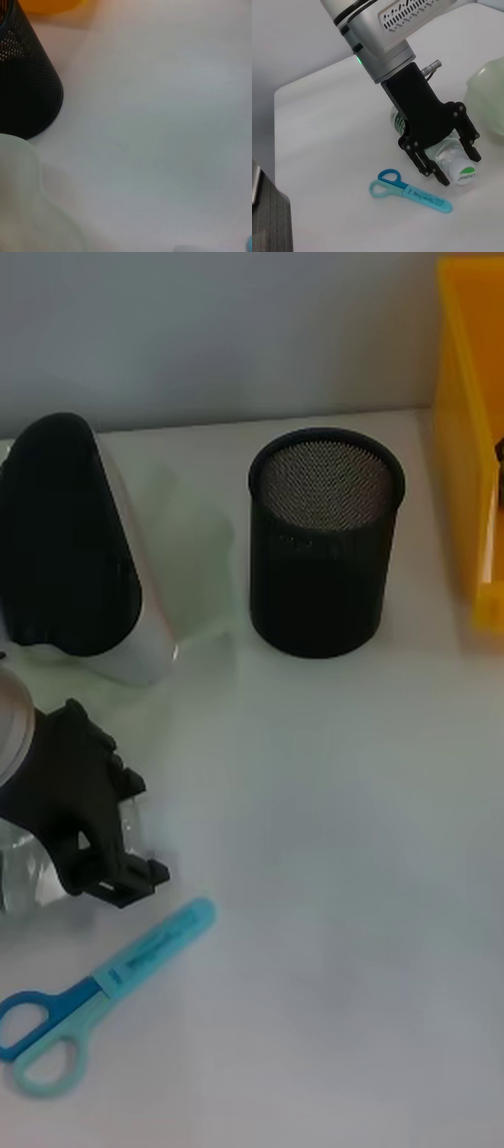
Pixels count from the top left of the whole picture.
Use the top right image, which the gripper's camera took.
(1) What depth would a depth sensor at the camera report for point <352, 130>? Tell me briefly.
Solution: Close to 587mm.
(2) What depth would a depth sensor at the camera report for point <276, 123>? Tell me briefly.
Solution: Close to 705mm.
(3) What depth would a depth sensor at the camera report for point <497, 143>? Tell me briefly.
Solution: Close to 446mm.
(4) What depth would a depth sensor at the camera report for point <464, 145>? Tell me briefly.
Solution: Close to 401mm.
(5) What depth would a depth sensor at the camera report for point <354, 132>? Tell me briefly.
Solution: Close to 580mm.
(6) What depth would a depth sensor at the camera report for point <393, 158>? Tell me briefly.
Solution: Close to 491mm.
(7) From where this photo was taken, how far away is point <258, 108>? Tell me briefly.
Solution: Around 870mm.
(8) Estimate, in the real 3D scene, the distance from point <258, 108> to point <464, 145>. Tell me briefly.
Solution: Approximately 644mm.
